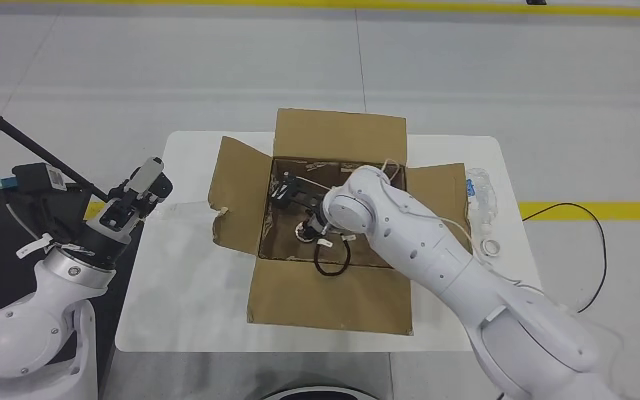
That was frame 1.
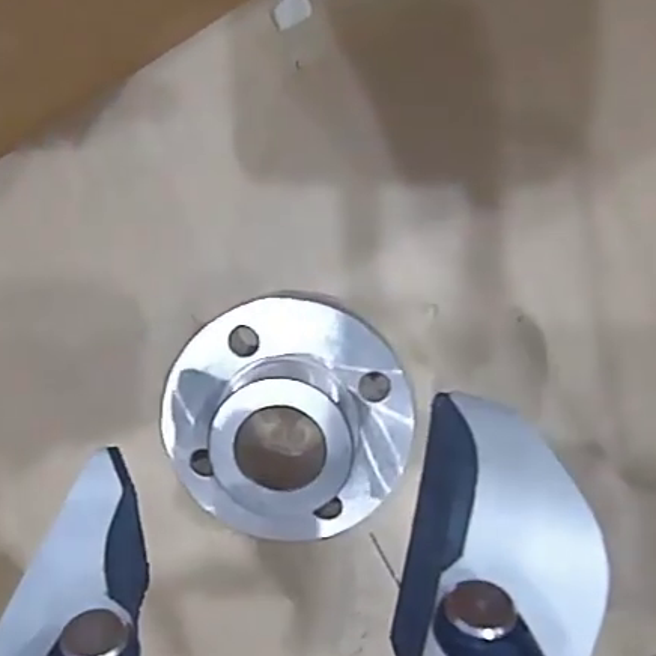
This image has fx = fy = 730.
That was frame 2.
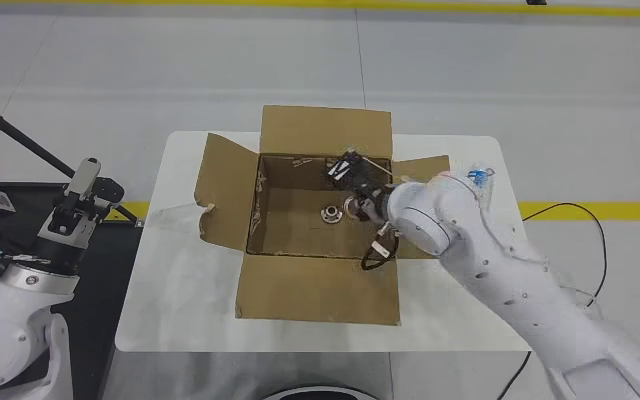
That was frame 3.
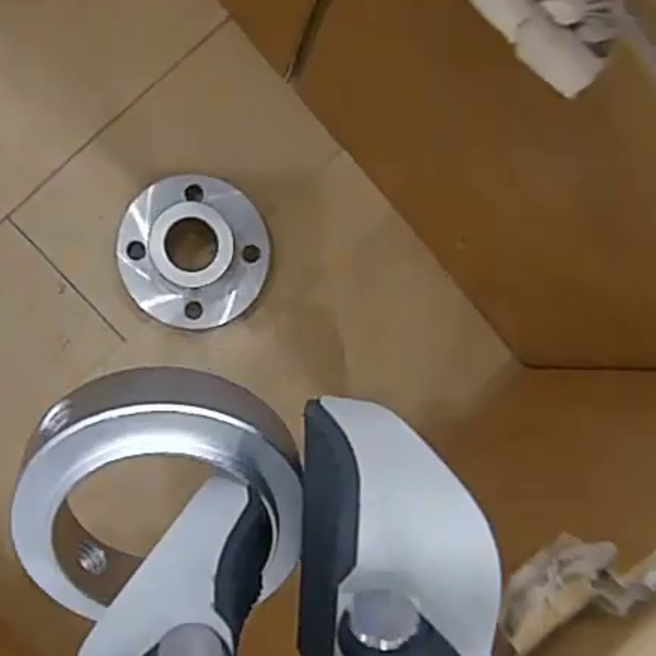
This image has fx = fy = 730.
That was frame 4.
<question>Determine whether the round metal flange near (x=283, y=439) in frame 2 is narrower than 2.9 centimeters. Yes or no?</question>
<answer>No</answer>
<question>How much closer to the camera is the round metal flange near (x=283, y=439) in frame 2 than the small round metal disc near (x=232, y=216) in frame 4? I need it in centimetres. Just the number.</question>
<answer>10.9</answer>
